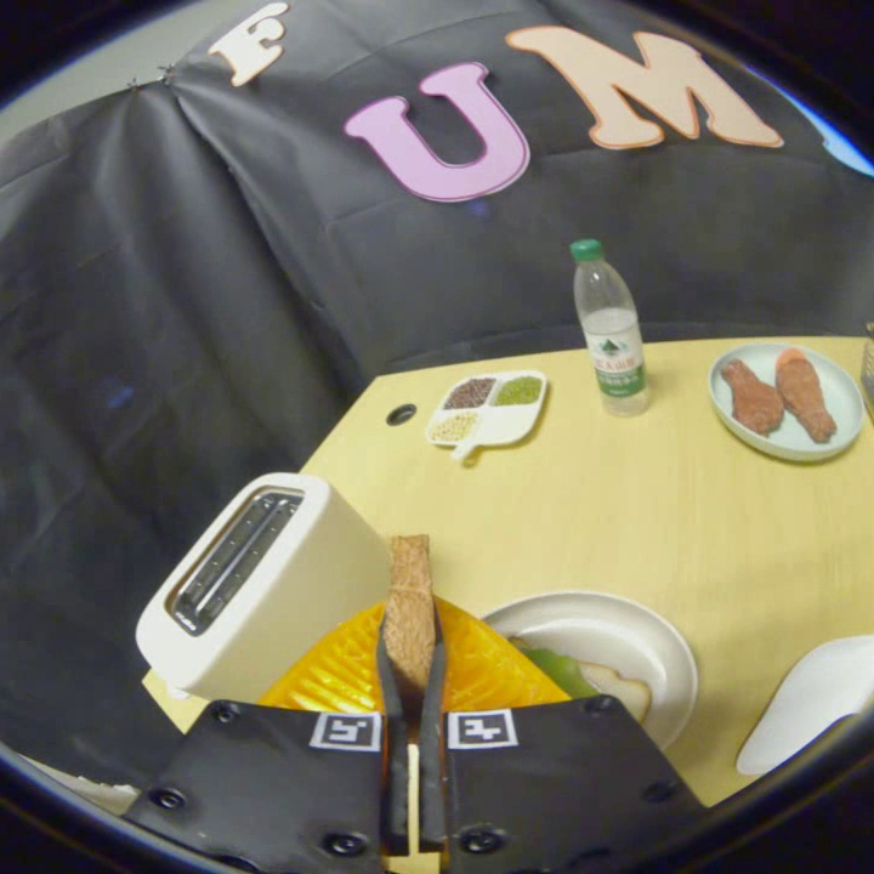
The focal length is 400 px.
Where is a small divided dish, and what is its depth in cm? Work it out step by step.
Position in the image: (486, 413)
Edge pixels: (426, 428), (546, 395)
Size in pixels = √((546 - 426)² + (428 - 395)²) = 124 px
Physical size ≈ 17.4 cm
Depth = focal length · physical size / size in pixels = 400 · 17.4 / 124 = 56.1 cm
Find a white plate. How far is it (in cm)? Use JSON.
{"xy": [613, 625], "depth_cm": 24.1}
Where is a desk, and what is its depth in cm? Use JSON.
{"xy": [670, 521], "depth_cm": 30.4}
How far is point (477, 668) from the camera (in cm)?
9.1
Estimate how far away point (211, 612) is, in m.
0.219
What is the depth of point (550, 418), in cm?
49.1
